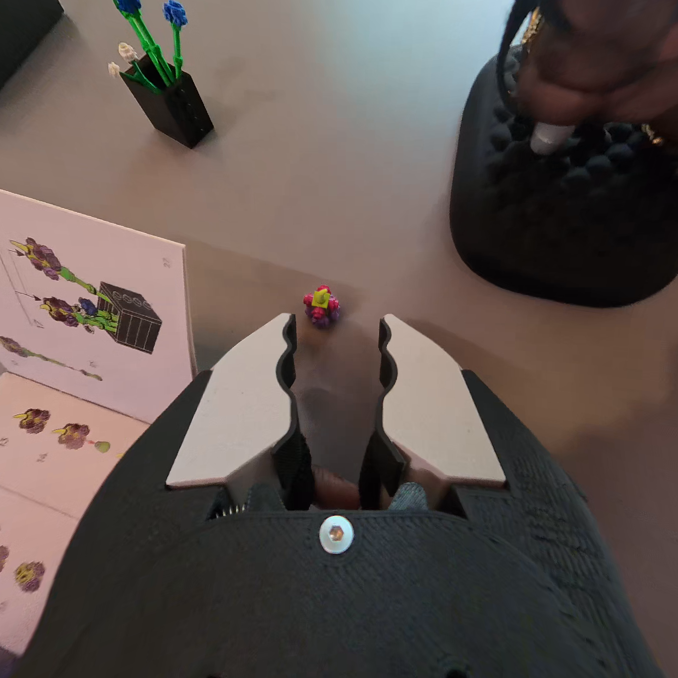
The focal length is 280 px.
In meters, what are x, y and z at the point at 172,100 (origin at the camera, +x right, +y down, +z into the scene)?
(-0.099, -0.143, 0.170)

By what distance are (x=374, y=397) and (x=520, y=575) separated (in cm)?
10.6

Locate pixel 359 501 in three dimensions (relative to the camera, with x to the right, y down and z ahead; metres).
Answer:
(0.010, 0.078, 0.136)

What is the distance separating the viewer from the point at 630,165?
0.529ft

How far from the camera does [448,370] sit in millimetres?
91

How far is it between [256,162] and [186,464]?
19.6cm

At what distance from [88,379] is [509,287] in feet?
0.73

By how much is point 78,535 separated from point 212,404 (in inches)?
1.37

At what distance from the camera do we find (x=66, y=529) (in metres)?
0.13

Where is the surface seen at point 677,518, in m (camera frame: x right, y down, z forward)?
(0.156, 0.083, 0.131)

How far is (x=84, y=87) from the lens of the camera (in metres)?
0.21

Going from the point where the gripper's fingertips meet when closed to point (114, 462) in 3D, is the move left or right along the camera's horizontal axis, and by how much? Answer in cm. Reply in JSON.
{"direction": "left", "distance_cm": 10.9}

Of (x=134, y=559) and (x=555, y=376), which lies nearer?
(x=134, y=559)

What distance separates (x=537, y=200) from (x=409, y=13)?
0.21 meters

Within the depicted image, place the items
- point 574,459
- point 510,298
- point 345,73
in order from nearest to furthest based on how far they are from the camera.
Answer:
1. point 574,459
2. point 510,298
3. point 345,73

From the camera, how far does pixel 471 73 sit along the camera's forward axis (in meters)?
0.21

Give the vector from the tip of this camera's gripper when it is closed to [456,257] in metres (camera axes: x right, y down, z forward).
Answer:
(0.071, -0.039, 0.027)

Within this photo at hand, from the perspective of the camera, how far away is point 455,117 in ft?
0.66

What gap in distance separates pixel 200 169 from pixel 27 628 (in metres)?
0.25

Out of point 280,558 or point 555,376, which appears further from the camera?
point 555,376

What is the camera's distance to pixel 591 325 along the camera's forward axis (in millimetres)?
158

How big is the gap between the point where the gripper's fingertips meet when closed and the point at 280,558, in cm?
10.8

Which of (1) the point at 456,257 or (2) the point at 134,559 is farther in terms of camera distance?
(1) the point at 456,257

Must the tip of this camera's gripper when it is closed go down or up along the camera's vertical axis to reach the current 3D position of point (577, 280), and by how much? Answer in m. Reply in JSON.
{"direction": "up", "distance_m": 0.021}

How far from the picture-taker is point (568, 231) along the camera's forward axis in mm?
152

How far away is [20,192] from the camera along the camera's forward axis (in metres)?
0.19

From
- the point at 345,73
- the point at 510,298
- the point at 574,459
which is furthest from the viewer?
the point at 345,73
